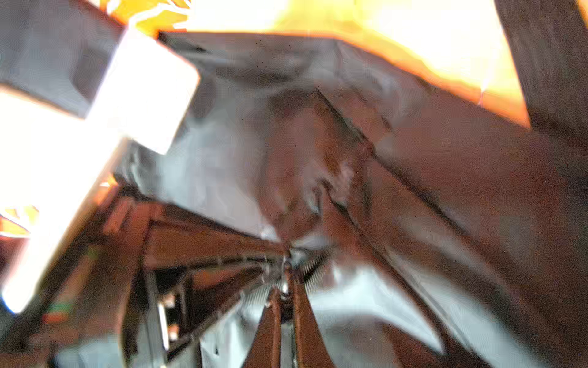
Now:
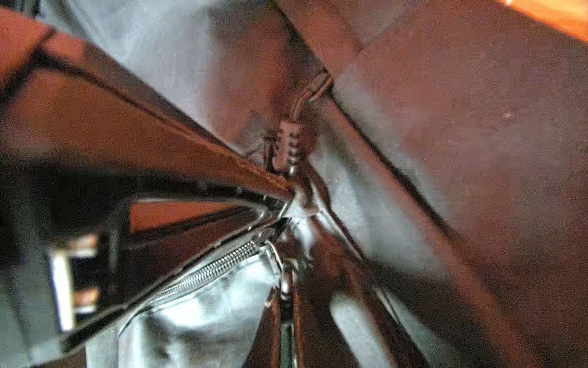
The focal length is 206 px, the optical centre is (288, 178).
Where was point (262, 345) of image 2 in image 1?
on the gripper
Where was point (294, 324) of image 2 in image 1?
on the gripper
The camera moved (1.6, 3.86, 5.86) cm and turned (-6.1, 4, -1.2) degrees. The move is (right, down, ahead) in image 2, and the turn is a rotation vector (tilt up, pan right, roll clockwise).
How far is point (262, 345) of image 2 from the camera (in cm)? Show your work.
Same point in image 1: it moves with the camera, so can't triangulate
Depth: about 6.1 cm
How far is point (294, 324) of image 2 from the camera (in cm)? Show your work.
Same point in image 1: it moves with the camera, so can't triangulate
Depth: about 6.9 cm
